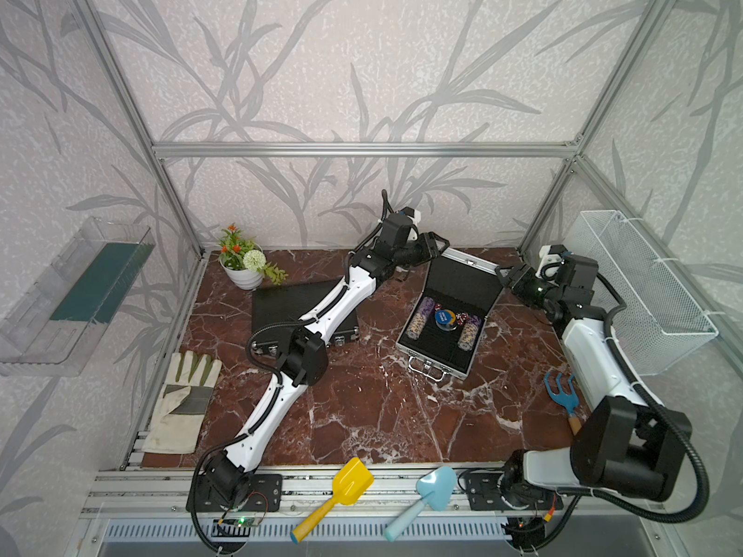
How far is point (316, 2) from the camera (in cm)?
72.8
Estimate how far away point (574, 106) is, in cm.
89.0
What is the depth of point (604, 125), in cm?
88.4
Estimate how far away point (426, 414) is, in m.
0.864
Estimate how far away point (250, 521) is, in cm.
71.2
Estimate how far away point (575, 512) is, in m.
0.713
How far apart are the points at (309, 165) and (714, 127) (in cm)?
88.4
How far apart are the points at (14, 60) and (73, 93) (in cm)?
12.5
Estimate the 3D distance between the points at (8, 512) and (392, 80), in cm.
115.1
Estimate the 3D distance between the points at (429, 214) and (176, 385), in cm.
92.8
